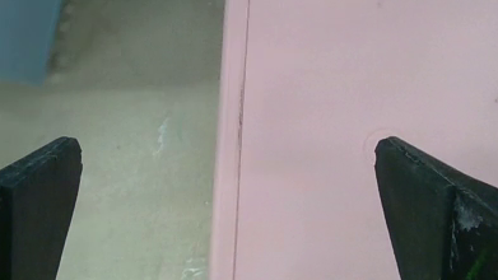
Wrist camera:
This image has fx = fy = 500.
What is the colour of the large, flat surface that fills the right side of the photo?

Pale pink

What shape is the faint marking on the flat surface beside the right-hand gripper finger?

A thin, curved, circle-like outline

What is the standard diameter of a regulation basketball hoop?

18 inches (about 46 centimetres)

In this picture, how far from the camera is the spot @ (389, 102)?

about 27.9 cm

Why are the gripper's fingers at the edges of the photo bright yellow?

The gripper's fingers are black, not bright yellow.

